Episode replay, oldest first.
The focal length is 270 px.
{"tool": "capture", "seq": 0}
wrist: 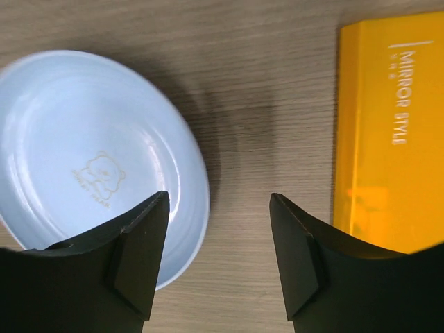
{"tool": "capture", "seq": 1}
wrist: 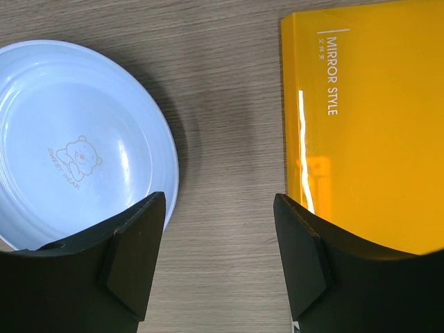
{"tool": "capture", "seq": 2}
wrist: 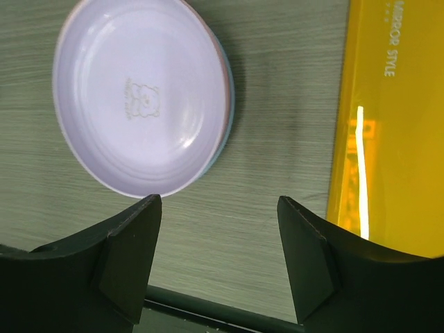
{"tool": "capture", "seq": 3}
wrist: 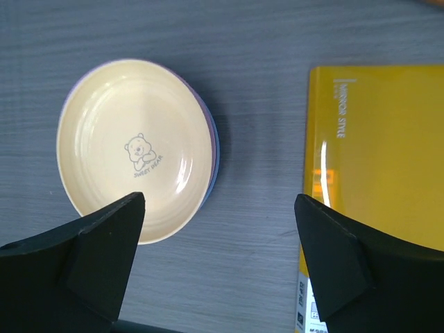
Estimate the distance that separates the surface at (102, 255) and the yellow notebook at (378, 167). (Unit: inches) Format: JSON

{"result_in": 10.3}

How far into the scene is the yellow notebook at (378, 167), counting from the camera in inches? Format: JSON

{"result_in": 10.5}

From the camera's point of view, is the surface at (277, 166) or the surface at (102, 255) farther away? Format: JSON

{"result": "surface at (277, 166)"}

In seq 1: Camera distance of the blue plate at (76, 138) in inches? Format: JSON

{"result_in": 9.3}

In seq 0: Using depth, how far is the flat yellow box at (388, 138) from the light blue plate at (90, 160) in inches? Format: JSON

{"result_in": 8.6}

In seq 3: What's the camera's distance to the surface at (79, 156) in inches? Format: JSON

{"result_in": 13.1}

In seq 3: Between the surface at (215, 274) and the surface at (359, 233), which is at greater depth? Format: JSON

{"result": "surface at (215, 274)"}

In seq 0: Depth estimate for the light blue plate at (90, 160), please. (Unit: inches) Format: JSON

{"result_in": 8.8}

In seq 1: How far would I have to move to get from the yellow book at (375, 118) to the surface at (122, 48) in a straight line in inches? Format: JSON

{"result_in": 7.9}

